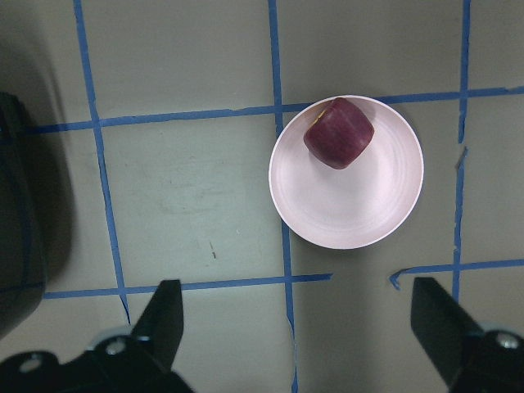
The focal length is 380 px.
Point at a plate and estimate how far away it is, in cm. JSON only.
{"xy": [342, 209], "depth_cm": 51.3}
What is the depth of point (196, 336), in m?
0.559
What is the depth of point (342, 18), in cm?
46.9
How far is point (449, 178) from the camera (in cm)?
51.1
